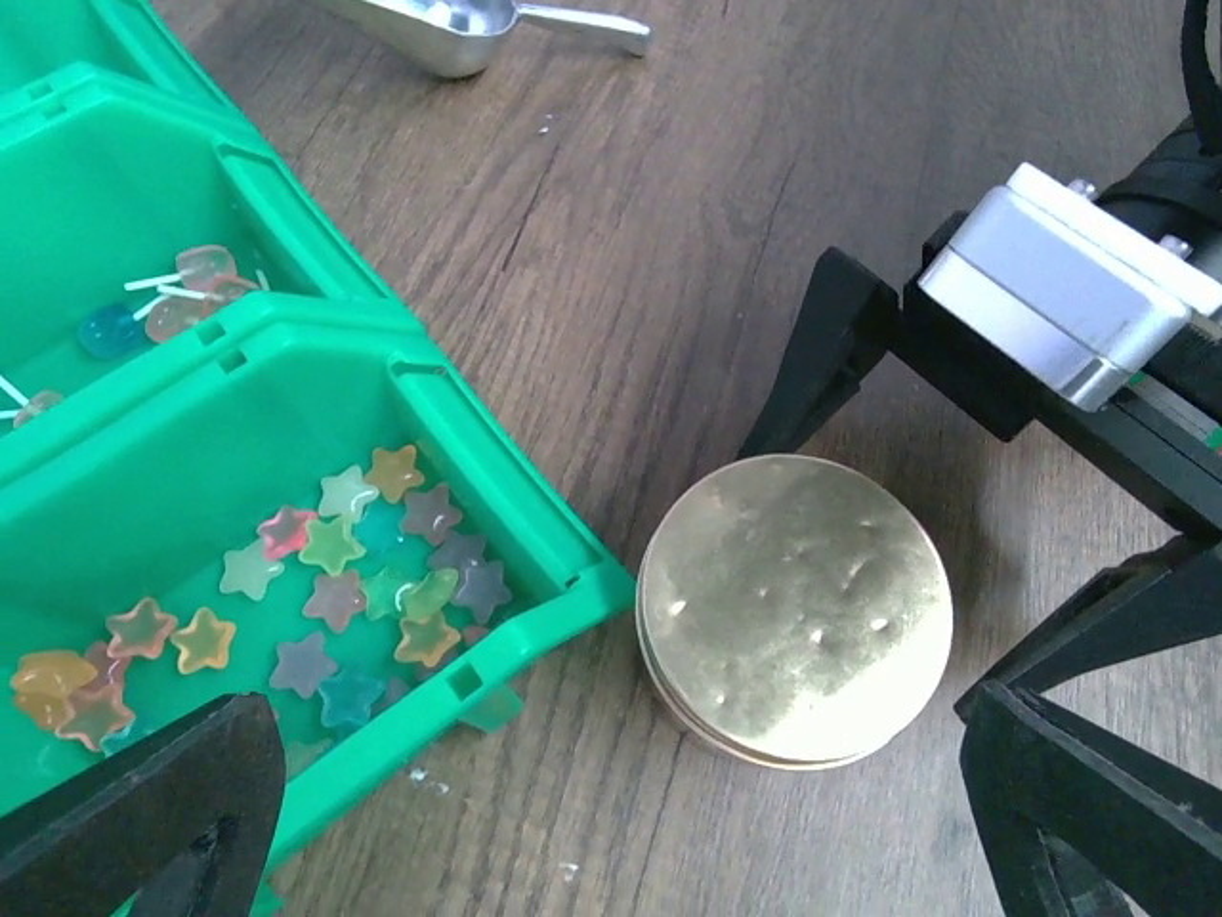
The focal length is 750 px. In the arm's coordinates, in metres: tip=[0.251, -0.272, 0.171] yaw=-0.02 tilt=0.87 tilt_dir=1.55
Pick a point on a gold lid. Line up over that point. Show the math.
Gold lid: at (795, 591)
Going straight down, the gripper lands at: (621, 780)
Offset right in the image: about 0.045 m
Offset up in the image: about 0.044 m
Image right, in the arm's axes = (cos(yaw), sin(yaw)) = (cos(-0.02), sin(-0.02)) = (1.000, -0.020)
Image up, in the arm's axes = (-sin(yaw), cos(yaw)) = (0.020, 1.000)
Move = offset right * image right + offset up * image up = 0.045 * (1.000, -0.020) + 0.044 * (0.020, 1.000) = (0.046, 0.043) m
Target = tip + move = (0.251, -0.272) + (0.046, 0.043) = (0.297, -0.229) m
Length of the move = sqrt(0.046^2 + 0.043^2) = 0.063 m
Lined up before moving (within 0.02 m)? 0.063 >= 0.02, so no
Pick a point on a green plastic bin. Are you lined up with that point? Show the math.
Green plastic bin: at (294, 383)
Going straight down, the gripper lands at: (621, 780)
Offset right in the image: about -0.099 m
Offset up in the image: about 0.108 m
Image right, in the arm's axes = (cos(yaw), sin(yaw)) = (cos(-0.02), sin(-0.02)) = (1.000, -0.020)
Image up, in the arm's axes = (-sin(yaw), cos(yaw)) = (0.020, 1.000)
Move = offset right * image right + offset up * image up = -0.099 * (1.000, -0.020) + 0.108 * (0.020, 1.000) = (-0.097, 0.110) m
Target = tip + move = (0.251, -0.272) + (-0.097, 0.110) = (0.154, -0.162) m
Length of the move = sqrt((-0.097)^2 + 0.110^2) = 0.147 m
Lined up (within 0.02 m)? 0.147 >= 0.02, so no
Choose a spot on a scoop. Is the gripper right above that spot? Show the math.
Scoop: at (447, 37)
Going straight down, the gripper lands at: (621, 780)
Offset right in the image: about -0.076 m
Offset up in the image: about 0.298 m
Image right, in the arm's axes = (cos(yaw), sin(yaw)) = (cos(-0.02), sin(-0.02)) = (1.000, -0.020)
Image up, in the arm's axes = (-sin(yaw), cos(yaw)) = (0.020, 1.000)
Move = offset right * image right + offset up * image up = -0.076 * (1.000, -0.020) + 0.298 * (0.020, 1.000) = (-0.070, 0.300) m
Target = tip + move = (0.251, -0.272) + (-0.070, 0.300) = (0.181, 0.028) m
Length of the move = sqrt((-0.070)^2 + 0.300^2) = 0.308 m
Lined up (within 0.02 m)? 0.308 >= 0.02, so no
